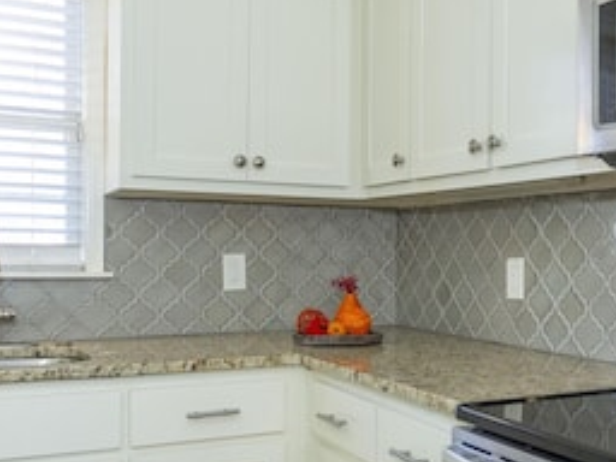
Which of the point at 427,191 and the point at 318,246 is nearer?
the point at 427,191

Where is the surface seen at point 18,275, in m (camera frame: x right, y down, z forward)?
(-0.84, 0.14, 2.57)

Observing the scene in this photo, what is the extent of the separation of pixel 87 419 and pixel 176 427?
21 centimetres

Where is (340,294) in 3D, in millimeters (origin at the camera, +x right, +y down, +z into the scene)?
(121, 226, 2910)

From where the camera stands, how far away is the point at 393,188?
246cm

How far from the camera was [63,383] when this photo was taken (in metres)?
2.04

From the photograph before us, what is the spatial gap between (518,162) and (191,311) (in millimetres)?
1294

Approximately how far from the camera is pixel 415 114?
7.62 ft

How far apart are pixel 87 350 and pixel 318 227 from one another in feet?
2.91

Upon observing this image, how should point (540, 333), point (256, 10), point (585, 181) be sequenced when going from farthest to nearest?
1. point (256, 10)
2. point (540, 333)
3. point (585, 181)

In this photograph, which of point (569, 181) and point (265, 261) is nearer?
point (569, 181)

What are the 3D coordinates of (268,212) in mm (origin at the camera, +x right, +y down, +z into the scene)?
(-125, -58, 2852)

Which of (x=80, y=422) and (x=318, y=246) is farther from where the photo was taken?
(x=318, y=246)

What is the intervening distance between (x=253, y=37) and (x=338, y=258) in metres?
0.81

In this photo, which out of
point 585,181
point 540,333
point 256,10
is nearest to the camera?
point 585,181

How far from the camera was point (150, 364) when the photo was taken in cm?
210

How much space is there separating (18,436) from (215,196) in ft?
3.02

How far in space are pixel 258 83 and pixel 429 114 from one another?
59 centimetres

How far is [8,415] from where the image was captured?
1994 millimetres

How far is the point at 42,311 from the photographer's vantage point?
258cm

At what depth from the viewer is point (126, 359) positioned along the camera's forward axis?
2161 mm

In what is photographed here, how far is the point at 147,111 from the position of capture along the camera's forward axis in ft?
8.03

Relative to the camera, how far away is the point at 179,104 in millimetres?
2485
